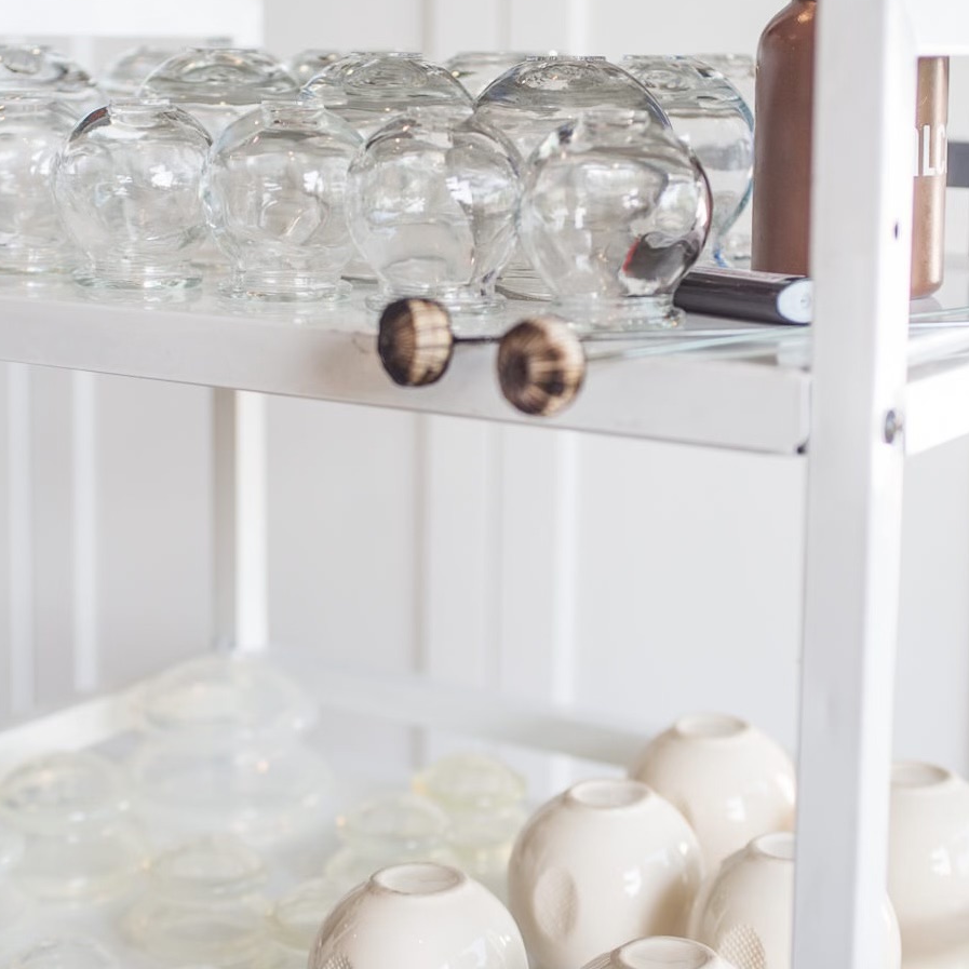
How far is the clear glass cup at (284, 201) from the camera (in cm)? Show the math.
Endpoints: (284, 100), (284, 302)
Actual size ~ 9.0 cm
Apparent size = 302 - 100 = 202 px
Focal length ~ 1810 px
Depth = focal length * actual size / apparent size = 1810 * 9.0 / 202 = 80.6 cm
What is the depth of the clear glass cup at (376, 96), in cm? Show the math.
Endpoints: (302, 90), (472, 103)
Actual size ~ 8.4 cm
Apparent size = sqrt((472 - 302)**2 + (103 - 90)**2) = 170 px
Depth = focal length * actual size / apparent size = 1810 * 8.4 / 170 = 89.4 cm
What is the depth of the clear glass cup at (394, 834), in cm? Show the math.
Endpoints: (324, 866), (446, 830)
Actual size ~ 8.0 cm
Apparent size = sqrt((446 - 324)**2 + (866 - 830)**2) = 127 px
Depth = focal length * actual size / apparent size = 1810 * 8.0 / 127 = 114.0 cm
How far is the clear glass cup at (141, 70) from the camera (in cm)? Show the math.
Endpoints: (101, 88), (184, 49)
Actual size ~ 5.8 cm
Apparent size = sqrt((184 - 101)**2 + (88 - 49)**2) = 92 px
Depth = focal length * actual size / apparent size = 1810 * 5.8 / 92 = 114.1 cm
